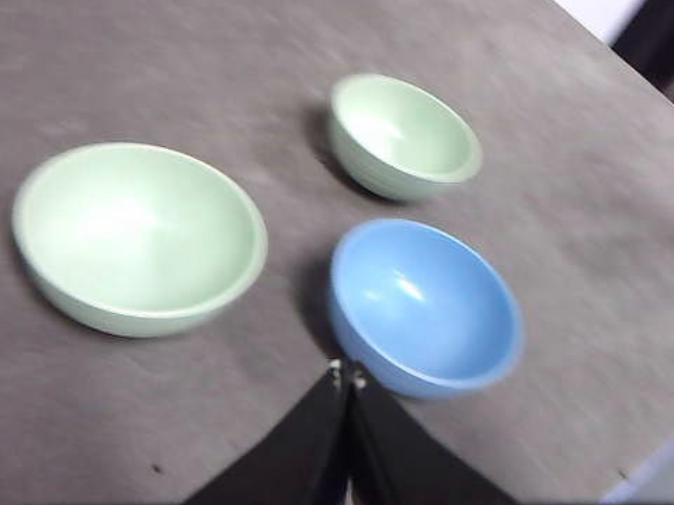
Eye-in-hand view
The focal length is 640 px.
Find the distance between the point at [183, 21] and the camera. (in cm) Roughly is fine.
Approximately 64 centimeters.
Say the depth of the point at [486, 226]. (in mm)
603 millimeters, roughly.
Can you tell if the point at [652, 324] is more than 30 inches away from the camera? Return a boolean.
False
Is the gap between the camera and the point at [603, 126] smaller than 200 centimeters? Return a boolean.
True
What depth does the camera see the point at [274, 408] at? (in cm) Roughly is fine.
It's about 39 centimeters away.
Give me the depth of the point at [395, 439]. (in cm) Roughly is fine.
I'd estimate 10 centimeters.
